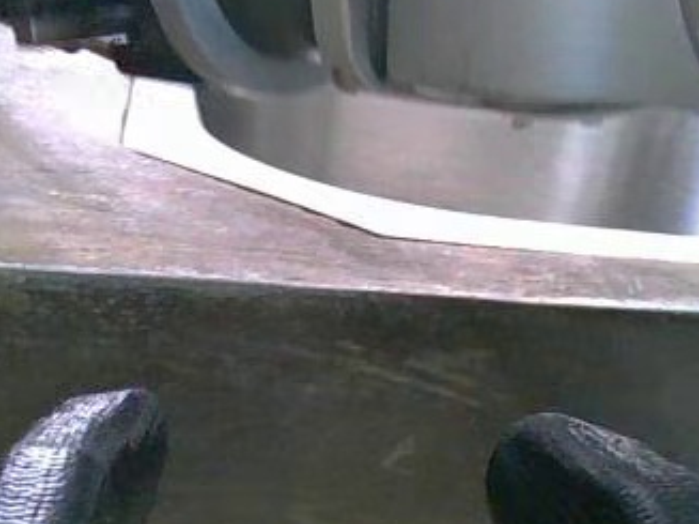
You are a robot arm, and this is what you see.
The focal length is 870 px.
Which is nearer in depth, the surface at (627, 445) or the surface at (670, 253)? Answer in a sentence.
From the camera's viewpoint, the closer of the surface at (627, 445) and the surface at (670, 253) is the surface at (627, 445).
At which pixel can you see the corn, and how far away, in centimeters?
No corn in view, so I can't say.
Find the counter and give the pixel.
(216, 373)
